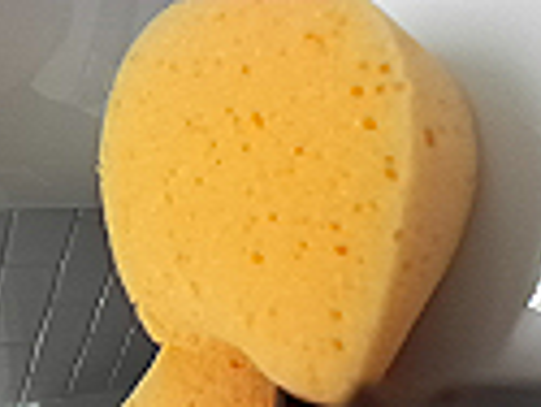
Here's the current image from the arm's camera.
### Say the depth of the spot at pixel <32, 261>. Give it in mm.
532

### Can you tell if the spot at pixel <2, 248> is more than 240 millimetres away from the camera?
Yes

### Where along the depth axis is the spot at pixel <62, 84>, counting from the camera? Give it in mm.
272

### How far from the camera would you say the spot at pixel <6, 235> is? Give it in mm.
491

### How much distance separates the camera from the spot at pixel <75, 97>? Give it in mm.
282

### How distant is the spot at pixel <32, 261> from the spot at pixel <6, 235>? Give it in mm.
59

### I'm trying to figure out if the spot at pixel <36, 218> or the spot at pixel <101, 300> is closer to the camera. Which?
spot at pixel <36, 218>

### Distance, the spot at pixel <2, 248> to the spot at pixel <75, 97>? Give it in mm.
339

